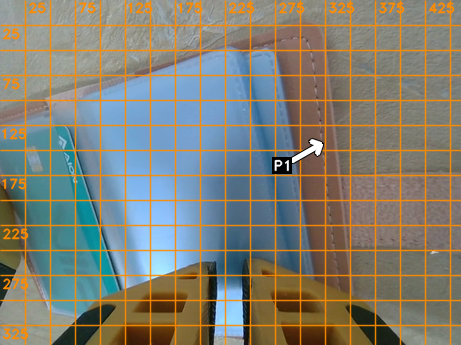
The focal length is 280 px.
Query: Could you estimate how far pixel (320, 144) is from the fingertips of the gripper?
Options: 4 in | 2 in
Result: 2 in
